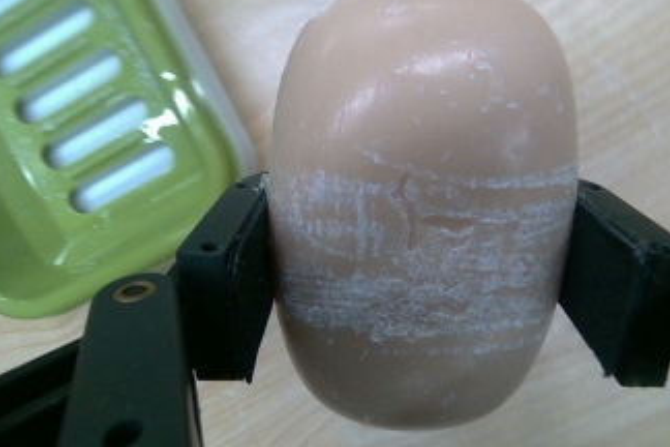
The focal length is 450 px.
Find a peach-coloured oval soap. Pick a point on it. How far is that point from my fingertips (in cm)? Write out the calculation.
Where the fingertips would meet: pixel (404, 228), depth ≈ 11.4 cm
Peach-coloured oval soap: pixel (422, 166), depth ≈ 6.9 cm
Ahead = object depth - fingertip depth = 6.9 - 11.4 = -4.5 cm
Right of the fingertips ≈ -0.1 cm
Down from the fingertips ≈ -1.2 cm
Straight-line distance = √(ahead² + right² + down²) = √((-4.5)² + (-0.1)² + (-1.2)²) = 4.7 cm
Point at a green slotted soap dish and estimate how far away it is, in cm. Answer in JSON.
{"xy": [89, 147], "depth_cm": 14.8}
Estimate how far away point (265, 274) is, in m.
0.084
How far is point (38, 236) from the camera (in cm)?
14.6
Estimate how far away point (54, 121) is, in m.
0.147
